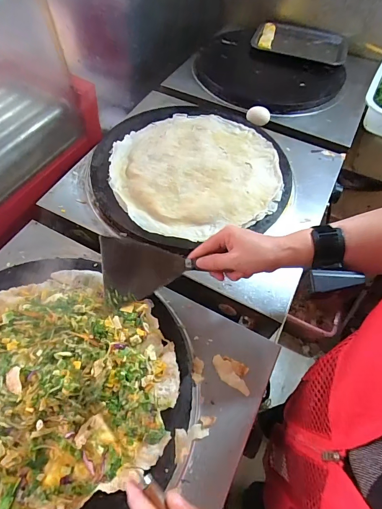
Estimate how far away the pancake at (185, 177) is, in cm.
64.2
